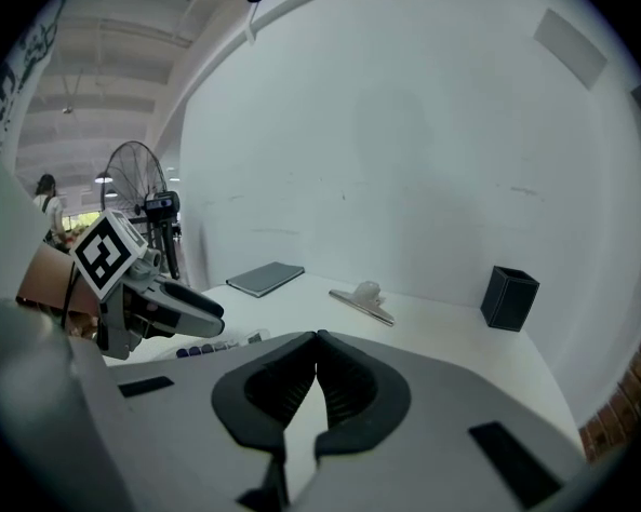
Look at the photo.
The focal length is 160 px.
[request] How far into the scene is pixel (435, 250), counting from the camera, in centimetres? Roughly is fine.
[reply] 38 cm from the camera.
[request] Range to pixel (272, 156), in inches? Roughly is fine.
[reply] I'd say 22 in.
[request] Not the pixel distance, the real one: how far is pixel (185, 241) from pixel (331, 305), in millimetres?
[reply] About 1608 mm apart.
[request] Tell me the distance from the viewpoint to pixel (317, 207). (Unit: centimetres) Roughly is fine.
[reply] Its depth is about 52 cm.
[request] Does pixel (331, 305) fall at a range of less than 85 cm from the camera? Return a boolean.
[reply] true
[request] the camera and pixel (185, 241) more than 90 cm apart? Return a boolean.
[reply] true
